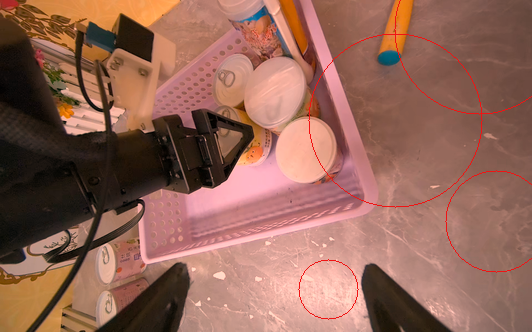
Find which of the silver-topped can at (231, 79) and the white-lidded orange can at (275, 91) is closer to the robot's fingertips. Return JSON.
{"result": "white-lidded orange can"}
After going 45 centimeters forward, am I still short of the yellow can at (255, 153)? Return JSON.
{"result": false}
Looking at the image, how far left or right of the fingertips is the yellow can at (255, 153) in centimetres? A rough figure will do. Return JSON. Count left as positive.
{"left_cm": 2}
